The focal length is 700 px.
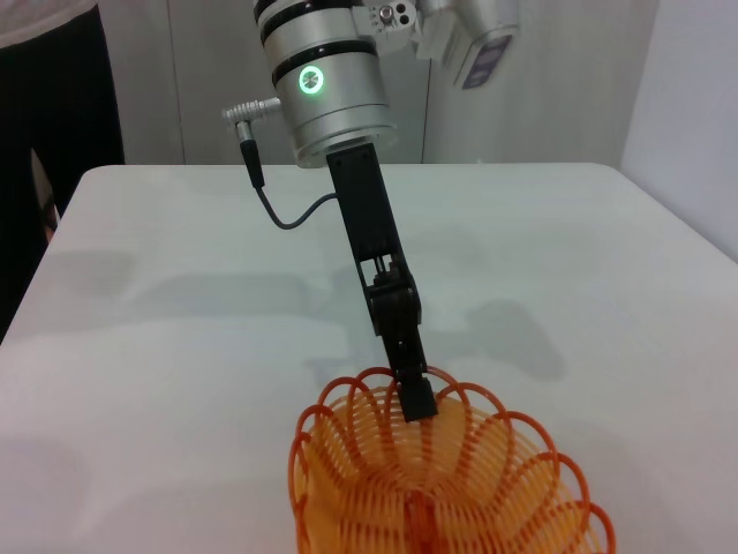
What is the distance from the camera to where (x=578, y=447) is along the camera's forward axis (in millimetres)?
377

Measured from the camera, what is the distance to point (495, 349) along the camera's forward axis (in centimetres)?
44.6

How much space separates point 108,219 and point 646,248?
17.17 inches

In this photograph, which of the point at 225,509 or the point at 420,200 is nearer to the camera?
the point at 225,509

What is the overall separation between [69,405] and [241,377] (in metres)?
0.090

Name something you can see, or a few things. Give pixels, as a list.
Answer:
- basket [450, 484]

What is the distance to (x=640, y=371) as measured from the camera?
0.440m

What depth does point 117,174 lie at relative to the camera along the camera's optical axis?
0.623 m

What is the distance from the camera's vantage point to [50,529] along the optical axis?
0.305m

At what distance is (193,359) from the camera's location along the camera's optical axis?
1.348 ft

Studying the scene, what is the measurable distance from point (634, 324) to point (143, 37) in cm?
95.3

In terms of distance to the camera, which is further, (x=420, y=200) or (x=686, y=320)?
(x=420, y=200)

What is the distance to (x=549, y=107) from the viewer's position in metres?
0.909

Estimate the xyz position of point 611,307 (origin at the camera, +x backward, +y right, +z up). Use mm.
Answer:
(-501, 168, -21)

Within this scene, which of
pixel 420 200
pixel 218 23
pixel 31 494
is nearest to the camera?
pixel 31 494

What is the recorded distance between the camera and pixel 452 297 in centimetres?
49.4

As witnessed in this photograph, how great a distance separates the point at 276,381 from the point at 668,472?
0.216 metres

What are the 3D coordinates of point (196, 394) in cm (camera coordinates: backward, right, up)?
(-38.6, -9.9, -6.3)
